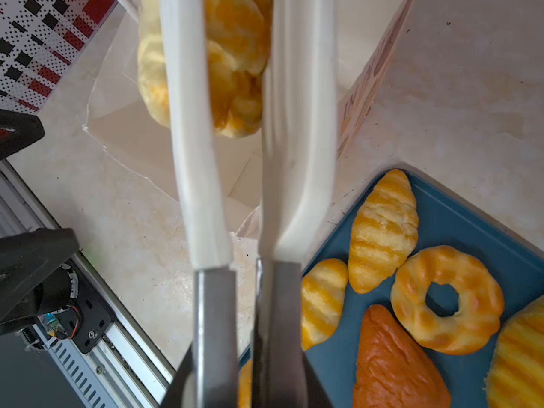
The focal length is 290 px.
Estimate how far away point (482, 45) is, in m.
0.362
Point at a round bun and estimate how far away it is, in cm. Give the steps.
Location: (458, 333)
Edges: (410, 333), (485, 268)
Apparent span = √((485 − 410)² + (333 − 268)²) = 99 px
Physical span ≈ 10.2 cm
Depth = focal length × physical span / apparent span = 290 × 10.2 / 99 = 29.9 cm
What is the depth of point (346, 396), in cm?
34.2
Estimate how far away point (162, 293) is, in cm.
42.1
